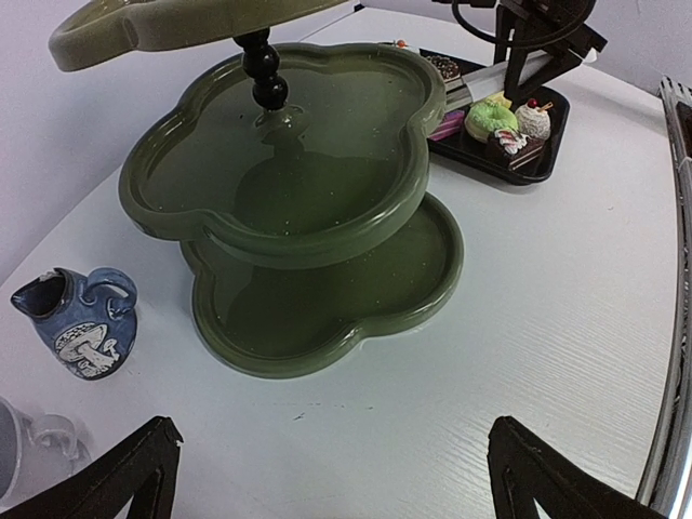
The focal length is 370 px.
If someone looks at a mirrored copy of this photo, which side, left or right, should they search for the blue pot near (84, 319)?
Right.
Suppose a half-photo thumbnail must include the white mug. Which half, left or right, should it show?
Left.
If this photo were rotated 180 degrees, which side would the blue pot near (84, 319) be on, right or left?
Right.
